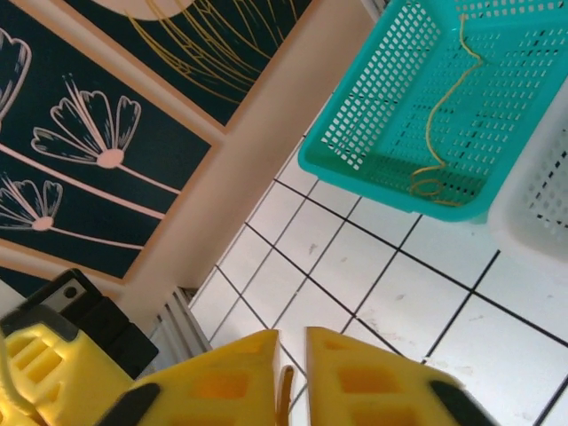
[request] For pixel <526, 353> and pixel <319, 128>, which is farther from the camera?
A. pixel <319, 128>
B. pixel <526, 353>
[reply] A. pixel <319, 128>
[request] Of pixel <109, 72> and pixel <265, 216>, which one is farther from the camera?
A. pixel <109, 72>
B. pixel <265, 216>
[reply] B. pixel <265, 216>
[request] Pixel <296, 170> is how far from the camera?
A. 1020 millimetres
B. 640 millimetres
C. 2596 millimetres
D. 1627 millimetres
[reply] B. 640 millimetres
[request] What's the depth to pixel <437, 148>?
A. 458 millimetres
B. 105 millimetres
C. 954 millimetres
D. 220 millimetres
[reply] A. 458 millimetres
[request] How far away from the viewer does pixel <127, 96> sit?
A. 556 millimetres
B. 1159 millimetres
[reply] A. 556 millimetres
